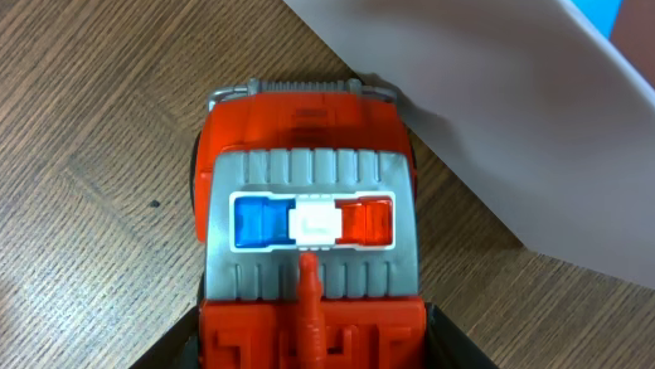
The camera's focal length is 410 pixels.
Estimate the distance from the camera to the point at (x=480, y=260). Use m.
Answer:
0.151 m
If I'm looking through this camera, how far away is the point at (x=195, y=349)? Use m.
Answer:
0.071 m
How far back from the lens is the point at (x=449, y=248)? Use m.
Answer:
0.149 m
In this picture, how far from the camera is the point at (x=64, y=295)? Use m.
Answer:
0.139 m
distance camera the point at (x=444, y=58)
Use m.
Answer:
0.090 m
